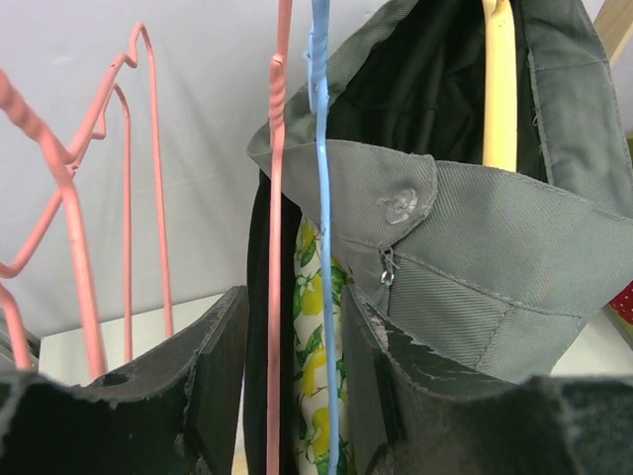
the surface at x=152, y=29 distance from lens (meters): 0.349
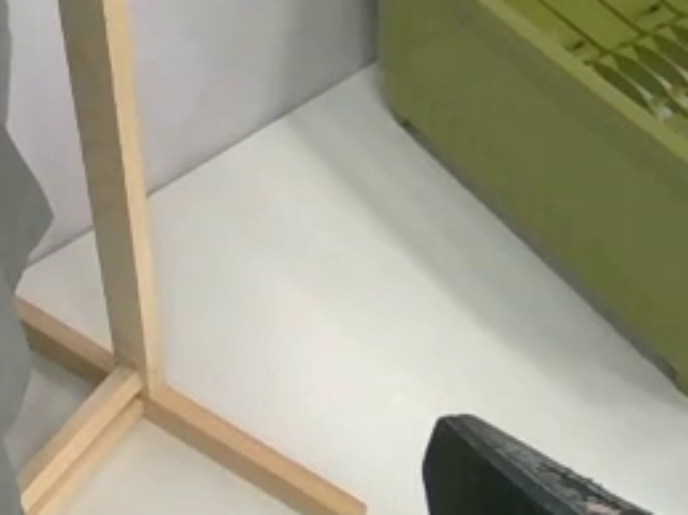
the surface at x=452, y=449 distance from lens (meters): 0.141
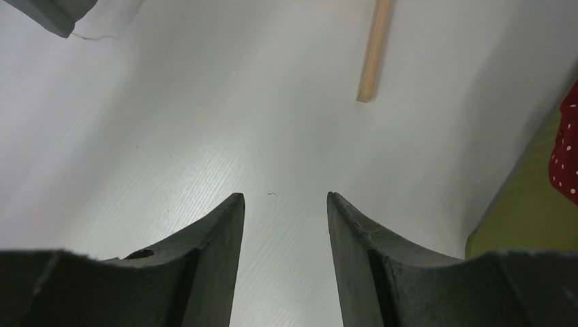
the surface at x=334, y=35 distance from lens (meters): 0.341
